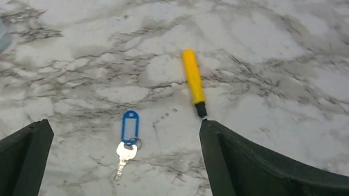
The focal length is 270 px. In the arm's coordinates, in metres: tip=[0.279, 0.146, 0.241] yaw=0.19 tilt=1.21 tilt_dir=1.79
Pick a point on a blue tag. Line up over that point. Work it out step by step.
Blue tag: pixel (128, 129)
Where the gripper would land: (145, 164)
Gap right in the image ≈ -0.022 m
Gap up in the image ≈ 0.046 m
Image right, in the arm's axes = (cos(yaw), sin(yaw)) = (cos(0.19), sin(0.19)) = (0.982, 0.189)
Image up, in the arm's axes = (-sin(yaw), cos(yaw)) = (-0.189, 0.982)
Move = gap right × image right + gap up × image up = -0.022 × (0.982, 0.189) + 0.046 × (-0.189, 0.982) = (-0.030, 0.041) m
Target = tip + move = (0.279, 0.146) + (-0.030, 0.041) = (0.249, 0.187) m
Distance to move = √((-0.030)² + 0.041²) = 0.051 m
Lined up before moving (within 0.02 m)? 0.051 ≥ 0.02, so no
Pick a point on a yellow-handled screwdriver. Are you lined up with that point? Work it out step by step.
Yellow-handled screwdriver: pixel (193, 80)
Where the gripper would land: (145, 164)
Gap right in the image ≈ 0.071 m
Gap up in the image ≈ 0.108 m
Image right, in the arm's axes = (cos(yaw), sin(yaw)) = (cos(0.19), sin(0.19)) = (0.982, 0.189)
Image up, in the arm's axes = (-sin(yaw), cos(yaw)) = (-0.189, 0.982)
Move = gap right × image right + gap up × image up = 0.071 × (0.982, 0.189) + 0.108 × (-0.189, 0.982) = (0.049, 0.119) m
Target = tip + move = (0.279, 0.146) + (0.049, 0.119) = (0.328, 0.265) m
Distance to move = √(0.049² + 0.119²) = 0.129 m
Lined up (within 0.02 m)? 0.129 ≥ 0.02, so no
